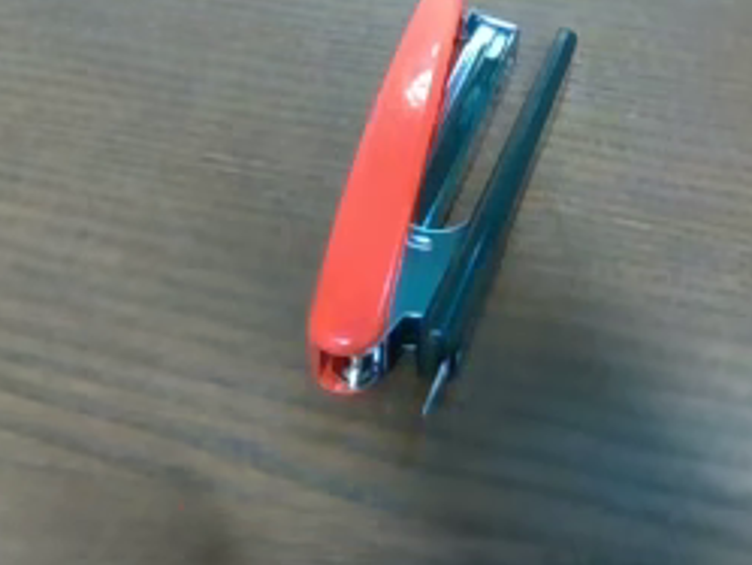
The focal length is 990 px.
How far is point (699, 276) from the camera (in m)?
0.218
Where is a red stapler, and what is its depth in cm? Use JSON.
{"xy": [409, 270], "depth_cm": 19.7}
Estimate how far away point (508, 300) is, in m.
0.215
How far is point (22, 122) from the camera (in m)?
0.240
